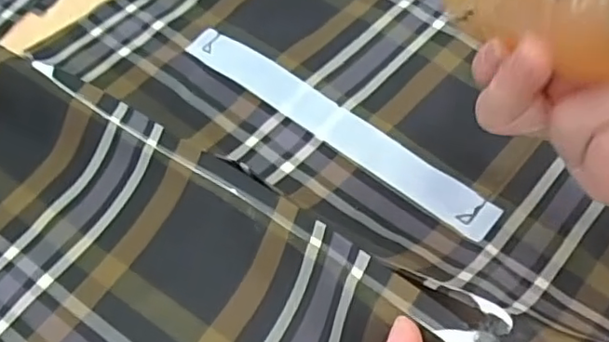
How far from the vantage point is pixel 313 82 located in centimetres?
36.8

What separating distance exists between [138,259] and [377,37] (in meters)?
0.20

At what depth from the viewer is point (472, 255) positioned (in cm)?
30.4

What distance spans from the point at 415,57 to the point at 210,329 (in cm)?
20.2

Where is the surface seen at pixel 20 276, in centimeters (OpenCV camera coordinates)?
(-14.2, 5.3, 31.2)

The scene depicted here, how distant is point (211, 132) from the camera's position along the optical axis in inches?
14.06

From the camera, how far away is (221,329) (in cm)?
29.3

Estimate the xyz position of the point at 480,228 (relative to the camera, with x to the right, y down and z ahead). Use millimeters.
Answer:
(89, 29, 315)

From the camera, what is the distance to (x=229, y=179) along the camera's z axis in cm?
31.6

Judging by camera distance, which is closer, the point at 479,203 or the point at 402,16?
the point at 479,203

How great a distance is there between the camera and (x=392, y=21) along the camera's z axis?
0.40 metres

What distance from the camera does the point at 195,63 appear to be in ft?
1.26

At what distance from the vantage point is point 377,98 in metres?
0.36

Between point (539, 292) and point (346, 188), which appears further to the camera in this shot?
point (346, 188)

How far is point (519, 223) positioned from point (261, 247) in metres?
0.13

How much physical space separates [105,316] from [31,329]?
35 millimetres

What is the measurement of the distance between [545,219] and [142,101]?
23.3 centimetres

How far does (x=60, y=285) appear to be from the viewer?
0.31 m

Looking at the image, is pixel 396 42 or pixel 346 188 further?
pixel 396 42

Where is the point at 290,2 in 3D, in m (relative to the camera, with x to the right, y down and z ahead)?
(-0.009, -0.112, 0.413)

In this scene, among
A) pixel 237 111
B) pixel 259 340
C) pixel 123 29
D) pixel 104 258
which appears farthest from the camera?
pixel 123 29

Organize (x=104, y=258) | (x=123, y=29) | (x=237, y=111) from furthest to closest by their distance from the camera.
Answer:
(x=123, y=29), (x=237, y=111), (x=104, y=258)

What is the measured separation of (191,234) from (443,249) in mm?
126
